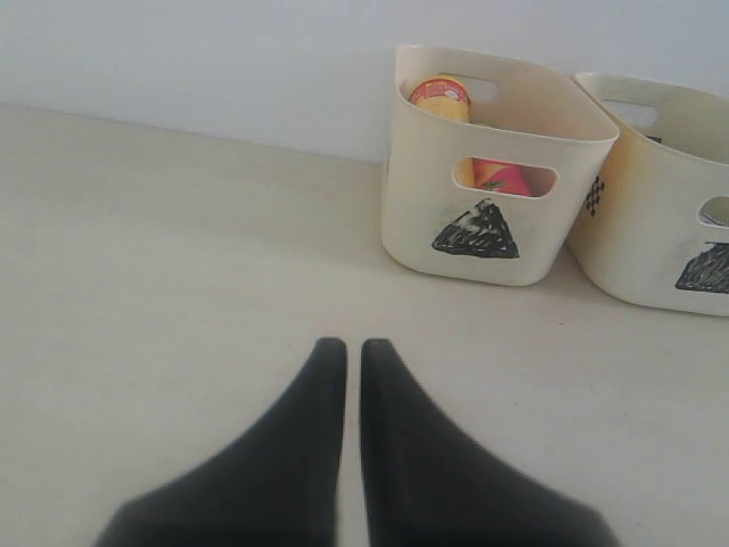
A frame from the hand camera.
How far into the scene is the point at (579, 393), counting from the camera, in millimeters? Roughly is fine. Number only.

393

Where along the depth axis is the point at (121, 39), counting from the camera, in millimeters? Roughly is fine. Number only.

615

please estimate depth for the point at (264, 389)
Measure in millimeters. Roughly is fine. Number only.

358

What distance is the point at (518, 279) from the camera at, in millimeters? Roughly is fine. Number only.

486

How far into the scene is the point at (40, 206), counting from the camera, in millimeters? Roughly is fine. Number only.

500

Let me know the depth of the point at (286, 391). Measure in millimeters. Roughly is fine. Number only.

353

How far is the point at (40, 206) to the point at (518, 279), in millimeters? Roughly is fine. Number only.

424

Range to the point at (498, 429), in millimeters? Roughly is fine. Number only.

356

